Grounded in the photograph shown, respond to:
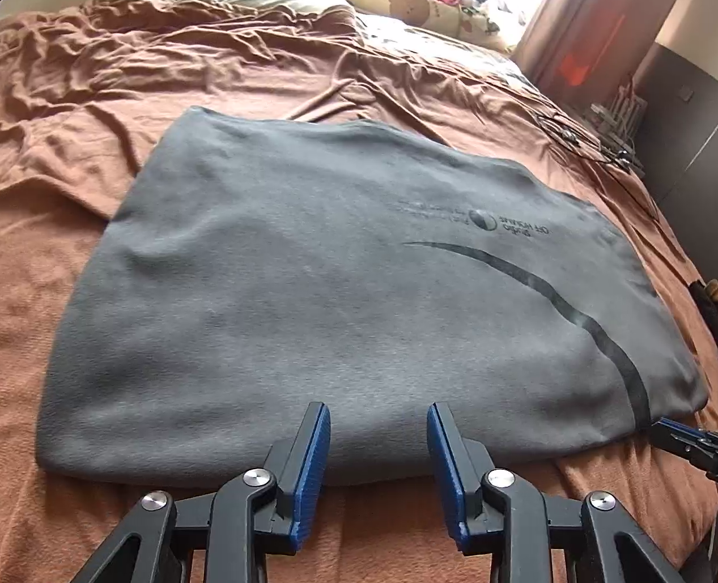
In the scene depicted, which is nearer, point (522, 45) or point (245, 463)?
point (245, 463)

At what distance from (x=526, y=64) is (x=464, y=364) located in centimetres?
168.1

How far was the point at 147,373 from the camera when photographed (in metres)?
0.134

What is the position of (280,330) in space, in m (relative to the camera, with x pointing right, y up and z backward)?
(-0.039, -0.019, -0.171)

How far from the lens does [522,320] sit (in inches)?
8.89

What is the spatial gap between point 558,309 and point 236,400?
0.240m

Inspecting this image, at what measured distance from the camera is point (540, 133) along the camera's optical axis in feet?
1.857

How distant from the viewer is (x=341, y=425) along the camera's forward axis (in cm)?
14.1

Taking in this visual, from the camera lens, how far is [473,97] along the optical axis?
0.545 meters

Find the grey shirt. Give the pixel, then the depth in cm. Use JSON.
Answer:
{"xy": [350, 290], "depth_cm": 20.1}

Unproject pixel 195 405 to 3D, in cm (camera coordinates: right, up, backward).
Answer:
(-7.1, -4.8, -13.3)

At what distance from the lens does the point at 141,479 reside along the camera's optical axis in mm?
108

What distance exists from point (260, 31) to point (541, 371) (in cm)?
66.0

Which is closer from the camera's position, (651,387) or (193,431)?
(193,431)

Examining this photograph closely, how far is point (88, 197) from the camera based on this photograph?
0.657 feet

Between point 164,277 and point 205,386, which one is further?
point 164,277

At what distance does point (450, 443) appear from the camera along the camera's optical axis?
9.2cm

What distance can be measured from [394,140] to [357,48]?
1.150 ft

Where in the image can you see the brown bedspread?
[33, 245]
